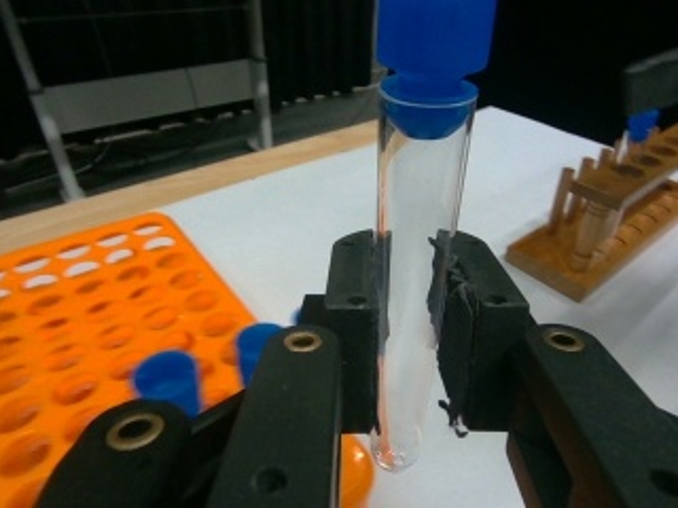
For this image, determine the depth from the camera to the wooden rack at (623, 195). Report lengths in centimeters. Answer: Looks like 28.2 centimeters.
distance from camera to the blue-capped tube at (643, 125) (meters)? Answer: About 0.291 meters from the camera.
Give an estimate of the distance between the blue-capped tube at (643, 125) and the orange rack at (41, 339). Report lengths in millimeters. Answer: Around 374 millimeters.
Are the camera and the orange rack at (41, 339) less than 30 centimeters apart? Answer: Yes
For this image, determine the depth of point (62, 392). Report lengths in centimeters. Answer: Estimated at 20.9 centimeters.
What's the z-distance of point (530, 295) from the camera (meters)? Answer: Around 0.332 meters.
